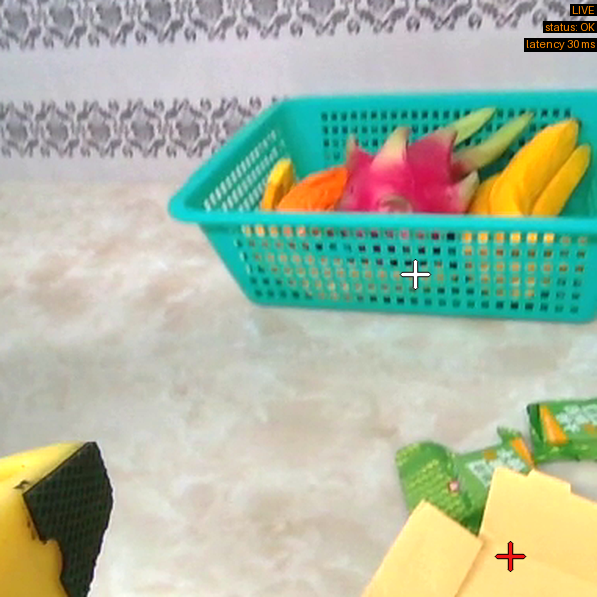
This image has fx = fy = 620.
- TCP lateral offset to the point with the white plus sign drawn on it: 2.4 cm to the right
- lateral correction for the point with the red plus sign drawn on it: 5.8 cm to the right
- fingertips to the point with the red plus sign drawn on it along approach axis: 12.2 cm
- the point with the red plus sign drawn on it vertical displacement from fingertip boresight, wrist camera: 18.2 cm down
